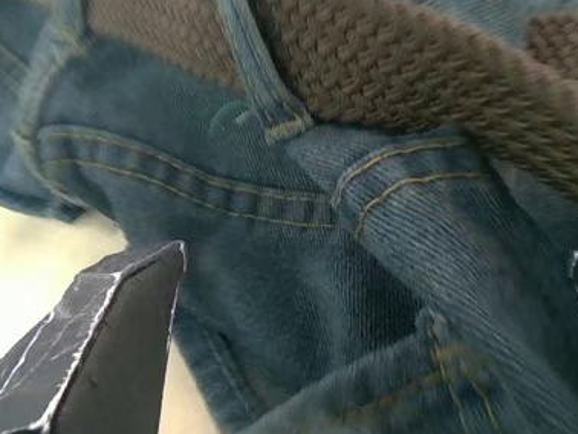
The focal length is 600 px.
**Question:** How far from the camera would you say the spot at 132,231 is? I need it in inches. Leave out the unit.
**Answer:** 6.4

**Question:** Judging from the image, how far is the spot at 175,22 from the spot at 257,307? I need it in inches. Leave out the unit.
**Answer:** 2.7

**Question:** Between the spot at 257,307 and the spot at 86,422, which is at greater depth?
**Answer:** spot at 257,307

**Question:** Hey, which is nearer the camera, the spot at 522,225 or the spot at 332,355?
**Answer:** spot at 522,225

